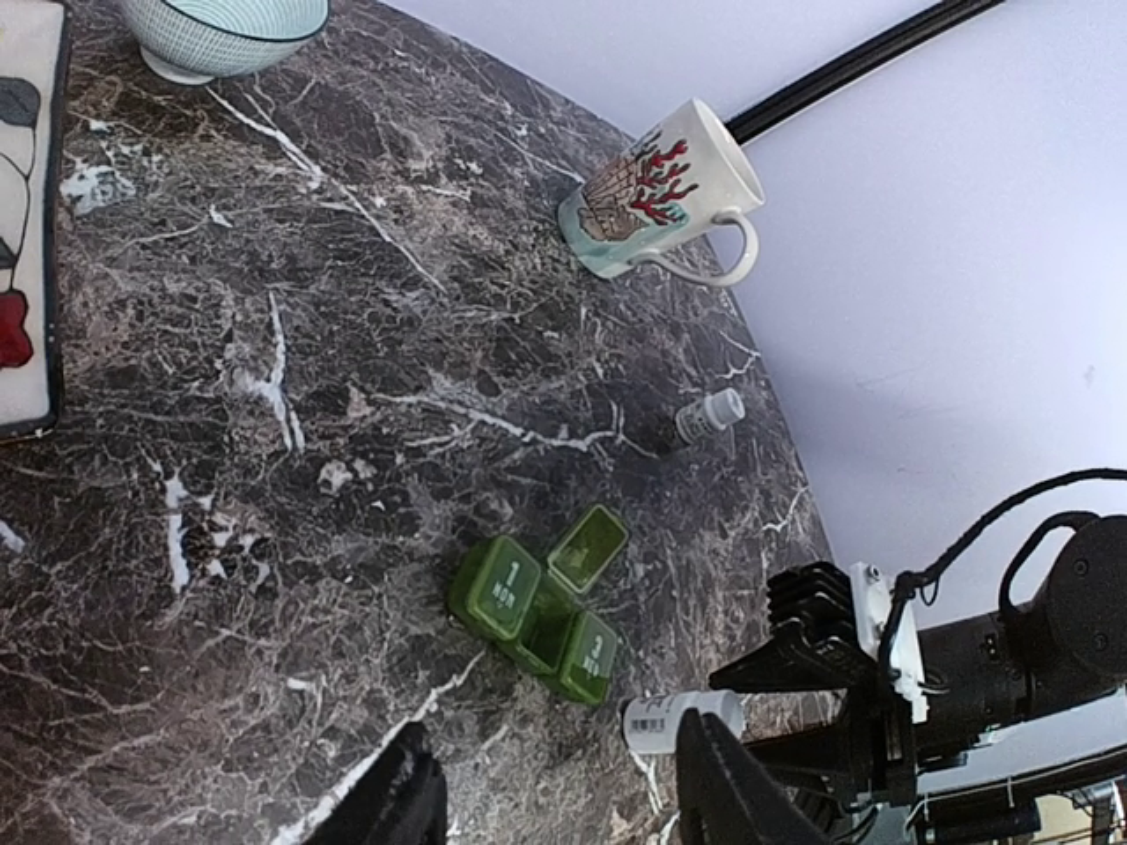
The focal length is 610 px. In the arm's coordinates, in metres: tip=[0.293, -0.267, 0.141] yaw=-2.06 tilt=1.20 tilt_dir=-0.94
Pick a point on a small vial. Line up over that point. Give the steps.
Small vial: at (710, 414)
Where the gripper would land: (268, 739)
Gap right in the image ≈ 0.276 m
Gap up in the image ≈ 0.244 m
Image right, in the arm's axes = (cos(yaw), sin(yaw)) = (cos(-2.06), sin(-2.06)) = (-0.470, -0.883)
Image up, in the arm's axes = (-sin(yaw), cos(yaw)) = (0.883, -0.470)
Move = gap right * image right + gap up * image up = 0.276 * (-0.470, -0.883) + 0.244 * (0.883, -0.470) = (0.086, -0.358) m
Goal = tip + move = (0.293, -0.267) + (0.086, -0.358) = (0.379, -0.625) m
Distance to move = sqrt(0.086^2 + (-0.358)^2) = 0.368 m
Lined up before the move (within 0.02 m)? 0.368 >= 0.02, so no
